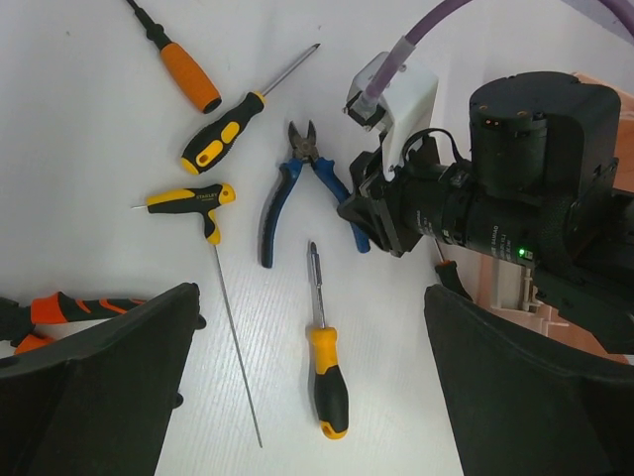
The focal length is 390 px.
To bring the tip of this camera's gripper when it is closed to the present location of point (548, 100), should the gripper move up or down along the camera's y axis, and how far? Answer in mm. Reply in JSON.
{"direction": "up", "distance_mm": 91}

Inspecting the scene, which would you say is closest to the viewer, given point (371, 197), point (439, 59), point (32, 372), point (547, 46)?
point (32, 372)

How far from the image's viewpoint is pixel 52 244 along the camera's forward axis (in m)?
0.32

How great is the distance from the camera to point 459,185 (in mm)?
266

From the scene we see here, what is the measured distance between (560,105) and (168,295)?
0.651ft

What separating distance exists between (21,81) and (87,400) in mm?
353

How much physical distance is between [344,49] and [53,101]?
29.0 centimetres

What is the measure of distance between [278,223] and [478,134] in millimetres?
222

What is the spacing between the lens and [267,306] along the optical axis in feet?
1.25

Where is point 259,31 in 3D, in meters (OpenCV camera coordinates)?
(-0.063, -0.218, 0.392)

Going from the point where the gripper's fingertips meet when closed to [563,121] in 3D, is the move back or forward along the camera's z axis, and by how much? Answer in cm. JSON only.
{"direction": "forward", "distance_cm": 3.6}

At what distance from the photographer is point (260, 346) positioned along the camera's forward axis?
1.232 feet

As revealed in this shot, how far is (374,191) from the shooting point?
0.934 feet

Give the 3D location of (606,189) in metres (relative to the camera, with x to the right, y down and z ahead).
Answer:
(0.167, -0.031, 0.221)

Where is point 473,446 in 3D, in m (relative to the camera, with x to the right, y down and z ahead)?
(0.042, 0.055, 0.104)

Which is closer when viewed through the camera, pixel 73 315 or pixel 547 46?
pixel 73 315

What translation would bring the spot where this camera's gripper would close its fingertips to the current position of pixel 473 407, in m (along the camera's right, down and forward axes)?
(0.045, 0.026, -0.046)

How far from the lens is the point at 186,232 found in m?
0.36

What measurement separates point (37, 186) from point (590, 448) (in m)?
0.39

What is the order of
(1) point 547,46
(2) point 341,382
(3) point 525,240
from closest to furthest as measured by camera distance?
(3) point 525,240 < (2) point 341,382 < (1) point 547,46

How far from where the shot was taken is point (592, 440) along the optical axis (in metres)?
0.06

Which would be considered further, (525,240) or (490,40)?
(490,40)

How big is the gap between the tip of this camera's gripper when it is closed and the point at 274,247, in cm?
24.1

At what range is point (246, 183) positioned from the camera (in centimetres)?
37.9

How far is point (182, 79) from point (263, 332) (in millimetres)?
247

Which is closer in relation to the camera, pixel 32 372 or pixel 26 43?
pixel 32 372

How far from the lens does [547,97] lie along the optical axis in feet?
0.64
